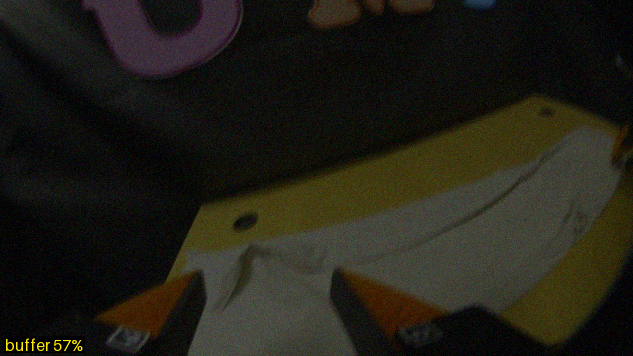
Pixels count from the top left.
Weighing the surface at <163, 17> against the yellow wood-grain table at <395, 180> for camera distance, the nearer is the surface at <163, 17>.
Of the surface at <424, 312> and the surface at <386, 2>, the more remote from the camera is the surface at <386, 2>.
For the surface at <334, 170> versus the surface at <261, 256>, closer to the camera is the surface at <261, 256>.
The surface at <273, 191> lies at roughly 538 millimetres from the camera.
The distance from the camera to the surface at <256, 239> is 402 millimetres.
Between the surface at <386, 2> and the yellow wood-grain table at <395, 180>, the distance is 388 millimetres.
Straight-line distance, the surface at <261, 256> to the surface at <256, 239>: 74 millimetres.
